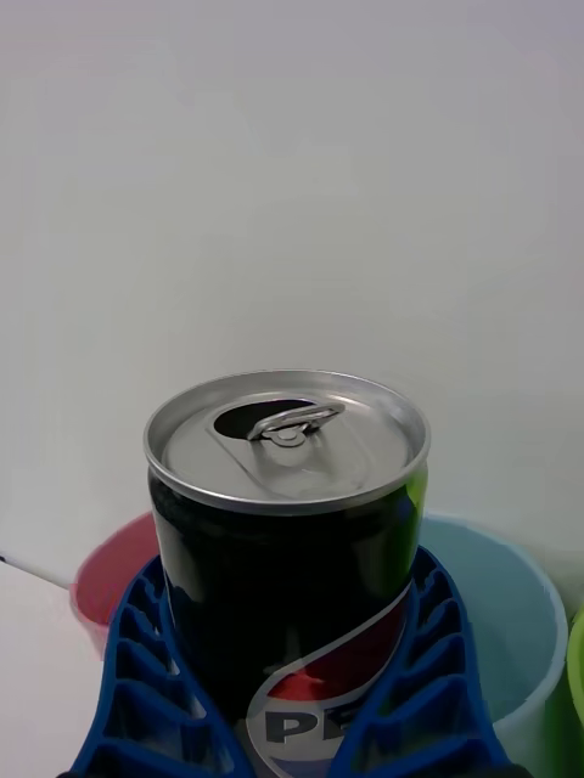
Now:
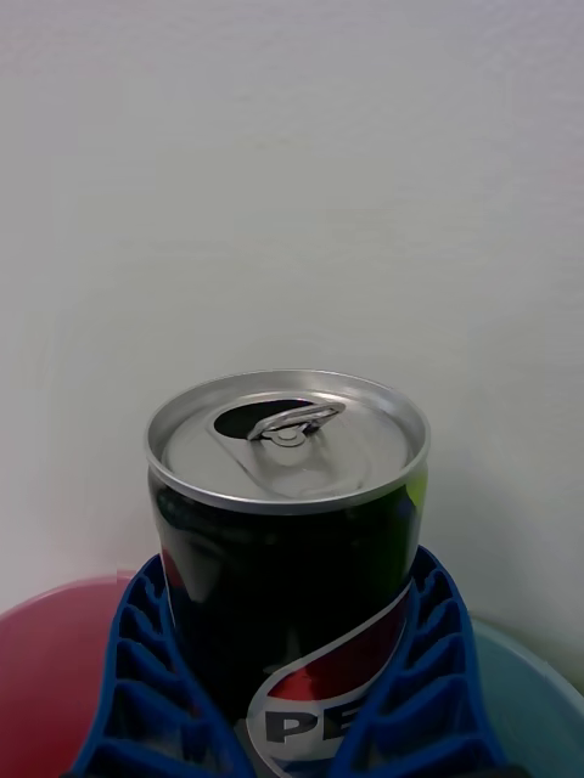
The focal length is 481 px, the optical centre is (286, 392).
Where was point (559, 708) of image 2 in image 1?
[527, 577]
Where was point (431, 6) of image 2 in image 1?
[468, 155]
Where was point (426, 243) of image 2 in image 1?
[462, 277]
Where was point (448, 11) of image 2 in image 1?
[477, 158]
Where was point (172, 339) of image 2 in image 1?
[305, 326]
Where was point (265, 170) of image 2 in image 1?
[373, 231]
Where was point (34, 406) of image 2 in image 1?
[208, 366]
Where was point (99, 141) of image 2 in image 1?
[280, 209]
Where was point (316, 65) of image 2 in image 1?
[406, 178]
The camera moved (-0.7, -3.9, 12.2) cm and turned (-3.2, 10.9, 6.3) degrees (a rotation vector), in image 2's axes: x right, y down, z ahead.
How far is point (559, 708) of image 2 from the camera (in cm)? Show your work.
In image 1: (527, 577)
Lens distortion: too large to triangulate
Depth by eye ≈ 17.3 cm
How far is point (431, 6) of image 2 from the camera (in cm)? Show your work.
In image 1: (468, 155)
Lens distortion: too large to triangulate
Depth by eye ≈ 12.9 cm
